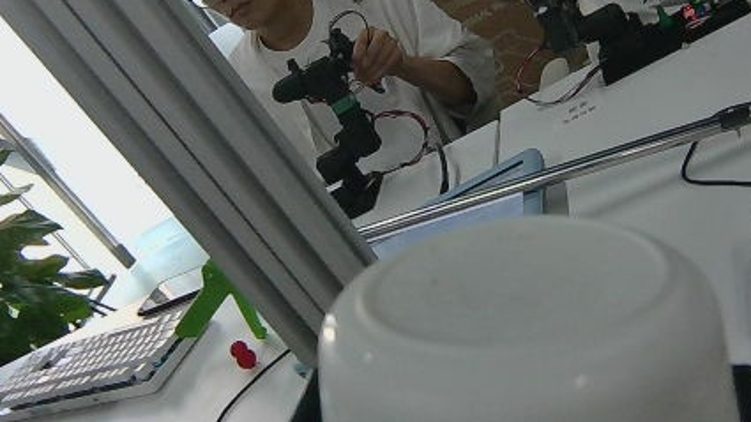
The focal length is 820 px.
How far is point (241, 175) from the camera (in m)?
0.389
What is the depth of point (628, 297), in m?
0.115
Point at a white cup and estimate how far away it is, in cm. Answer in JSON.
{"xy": [527, 371], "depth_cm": 10.0}
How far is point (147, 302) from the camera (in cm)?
125.2
